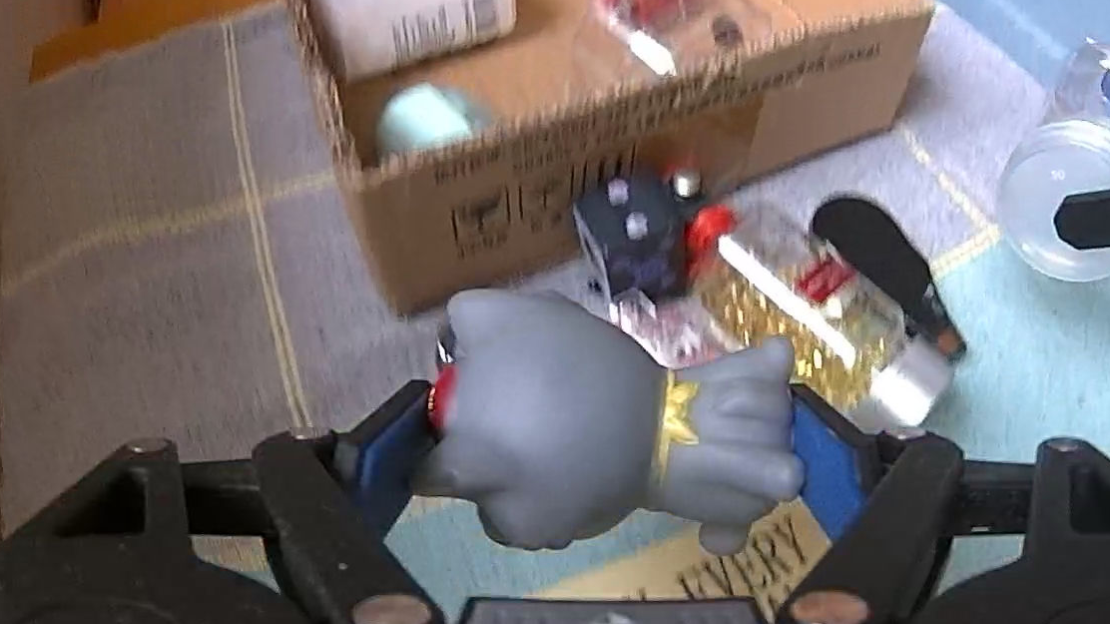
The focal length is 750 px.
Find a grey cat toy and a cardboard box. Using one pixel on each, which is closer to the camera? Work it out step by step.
Grey cat toy: pixel (566, 429), depth ≈ 12.7 cm
Cardboard box: pixel (471, 213), depth ≈ 24.0 cm
Depths: 12.7 < 24.0
Answer: grey cat toy
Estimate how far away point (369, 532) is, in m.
0.074
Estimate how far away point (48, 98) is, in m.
0.322
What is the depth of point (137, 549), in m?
0.060
